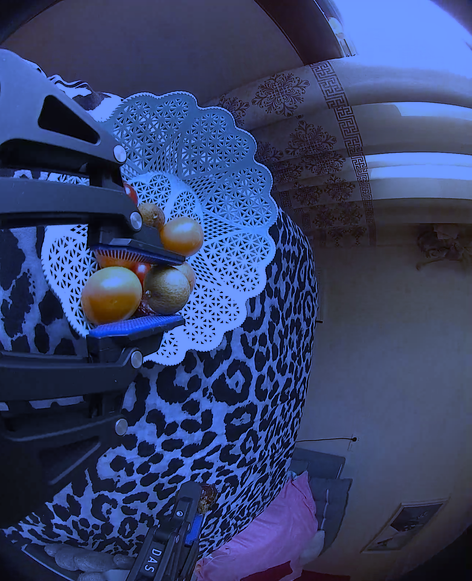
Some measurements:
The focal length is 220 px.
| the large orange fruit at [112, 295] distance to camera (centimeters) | 11.8 |
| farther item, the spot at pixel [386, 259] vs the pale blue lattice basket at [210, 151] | spot at pixel [386, 259] |
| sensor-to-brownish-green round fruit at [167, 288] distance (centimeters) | 11.1 |
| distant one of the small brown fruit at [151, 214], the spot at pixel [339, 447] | spot at pixel [339, 447] |
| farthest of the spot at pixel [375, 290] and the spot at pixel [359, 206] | spot at pixel [375, 290] |
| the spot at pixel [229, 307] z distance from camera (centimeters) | 22.9 |
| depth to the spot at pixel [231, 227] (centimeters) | 24.0 |
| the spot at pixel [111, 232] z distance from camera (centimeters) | 7.2 |
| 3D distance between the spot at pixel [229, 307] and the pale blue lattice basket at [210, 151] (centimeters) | 15.8 |
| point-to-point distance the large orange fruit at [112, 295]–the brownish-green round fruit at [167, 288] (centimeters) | 3.9 |
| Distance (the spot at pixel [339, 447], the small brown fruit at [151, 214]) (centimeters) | 199.3 |
